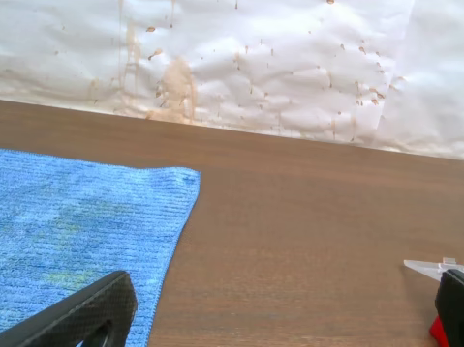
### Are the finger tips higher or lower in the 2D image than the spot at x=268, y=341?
In the 2D image, the finger tips appear higher than the spot at x=268, y=341.

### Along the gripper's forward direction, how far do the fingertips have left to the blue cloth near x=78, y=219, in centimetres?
For the fingertips to be even with the blue cloth near x=78, y=219, the arm must advance 19.5 cm.

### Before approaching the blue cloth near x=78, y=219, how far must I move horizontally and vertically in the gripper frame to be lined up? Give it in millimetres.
The in-plane displacement from the gripper axis to the blue cloth near x=78, y=219 amounts to 229 mm left and 121 mm down.

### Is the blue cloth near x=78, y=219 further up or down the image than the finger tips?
The blue cloth near x=78, y=219 is further up in the image.

